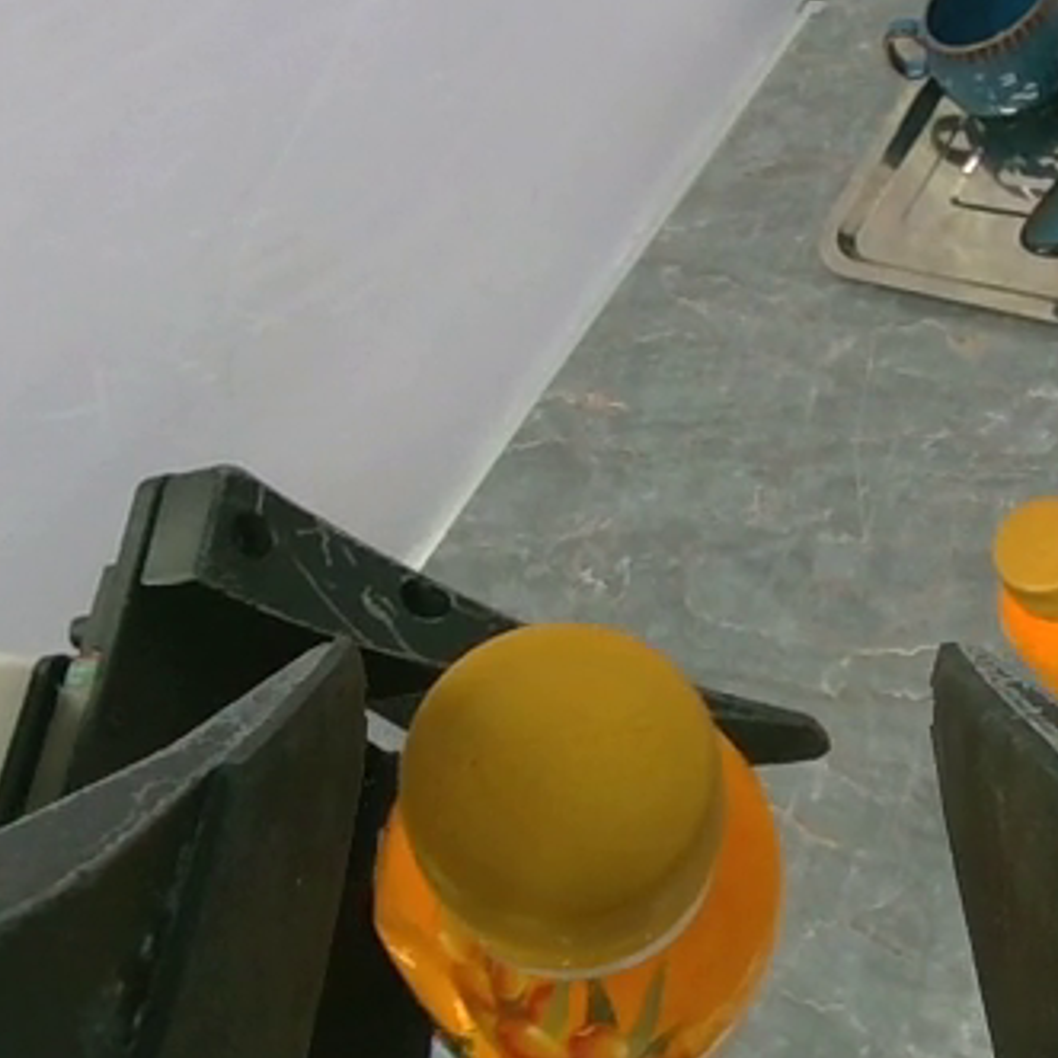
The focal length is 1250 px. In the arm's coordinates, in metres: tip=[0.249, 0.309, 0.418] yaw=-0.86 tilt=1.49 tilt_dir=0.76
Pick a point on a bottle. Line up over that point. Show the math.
Bottle: pixel (583, 871)
Going straight down, the gripper lands at: (686, 700)
Gap right in the image ~ -0.012 m
Gap up in the image ~ -0.020 m
Image right, in the arm's axes = (cos(yaw), sin(yaw)) = (cos(-0.86), sin(-0.86)) = (0.652, -0.758)
Image up, in the arm's axes = (-sin(yaw), cos(yaw)) = (0.758, 0.652)
Move = gap right * image right + gap up * image up = -0.012 * (0.652, -0.758) + (-0.020) * (0.758, 0.652) = (-0.023, -0.004) m
New position = tip + move = (0.249, 0.309) + (-0.023, -0.004) = (0.226, 0.305) m
Length of the move = sqrt((-0.023)**2 + (-0.004)**2) = 0.023 m
Lined up already (within 0.02 m)? 0.023 >= 0.02, so no
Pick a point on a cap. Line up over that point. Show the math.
Cap: pixel (560, 759)
Going straight down, the gripper lands at: (686, 700)
Gap right in the image ~ -0.014 m
Gap up in the image ~ -0.007 m
Image right, in the arm's axes = (cos(yaw), sin(yaw)) = (cos(-0.86), sin(-0.86)) = (0.652, -0.758)
Image up, in the arm's axes = (-sin(yaw), cos(yaw)) = (0.758, 0.652)
Move = gap right * image right + gap up * image up = -0.014 * (0.652, -0.758) + (-0.007) * (0.758, 0.652) = (-0.014, 0.006) m
New position = tip + move = (0.249, 0.309) + (-0.014, 0.006) = (0.235, 0.315) m
Length of the move = sqrt((-0.014)**2 + 0.006**2) = 0.015 m
Lined up already (within 0.02 m)? 0.015 < 0.02, so yes
